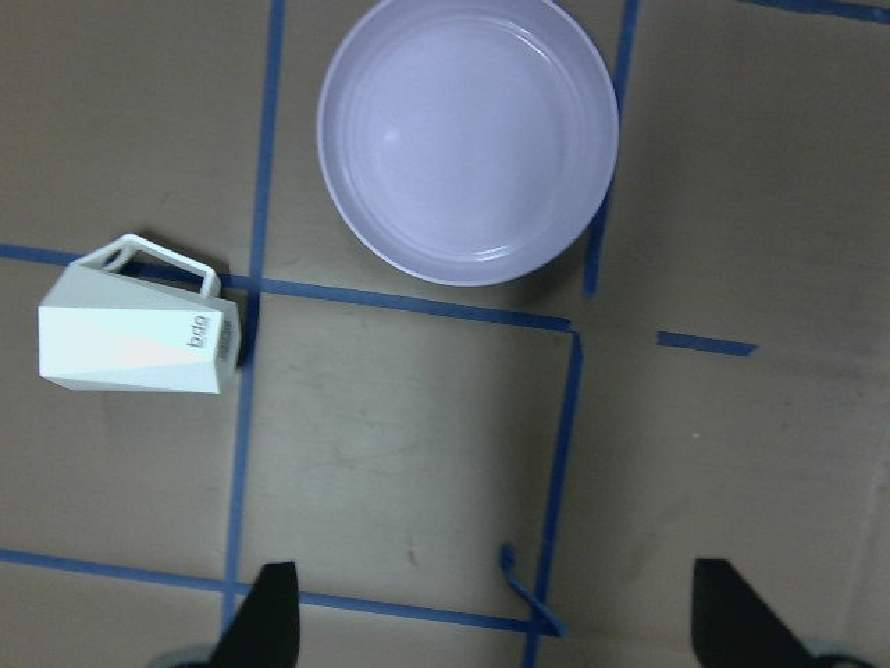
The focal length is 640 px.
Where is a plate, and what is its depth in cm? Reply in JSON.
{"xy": [467, 128], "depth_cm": 44.5}
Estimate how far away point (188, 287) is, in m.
0.47
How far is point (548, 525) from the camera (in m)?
0.49
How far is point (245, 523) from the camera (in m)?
0.50
